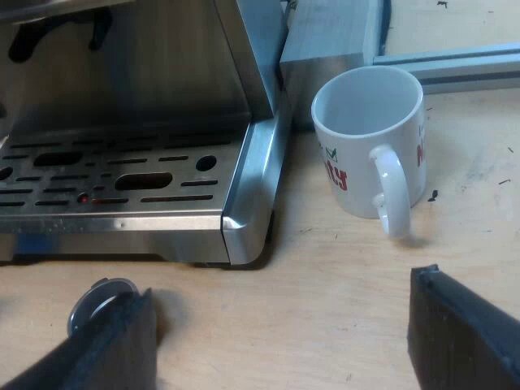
Question: Let me know the depth of the white mug at column 366, row 137.
Answer: Approx. 0.343 meters.

Question: Quick one: is the white mug at column 366, row 137 under 0.031 meters wide?
Answer: No.

Question: How long does the white mug at column 366, row 137 measure from end to end?
Answer: Approx. 0.120 meters.

